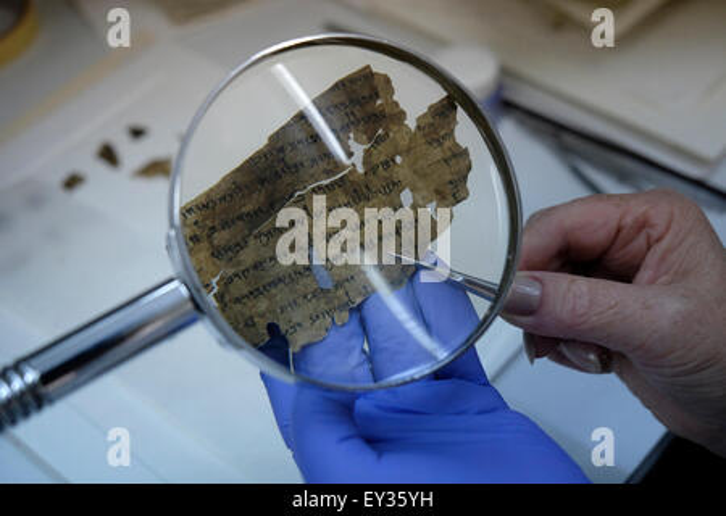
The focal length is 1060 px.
What width must the gripper clear to close on the magnifying glass metal rim at (455, 94)?
A. 10.7 centimetres
B. 5.4 centimetres
Answer:
A
How long is the ancient parchment fragment at (342, 183) in actual size?
A. 2.0 centimetres
B. 4.3 centimetres
C. 20.2 centimetres
D. 9.3 centimetres
Answer:
D
For my lab report, what is the width of the ancient parchment fragment at (342, 183)?
A. 5.7 centimetres
B. 8.2 centimetres
Answer:
A
Does the magnifying glass lens at (342, 212) surpass 20 centimetres in width?
A. No
B. Yes
Answer:
A
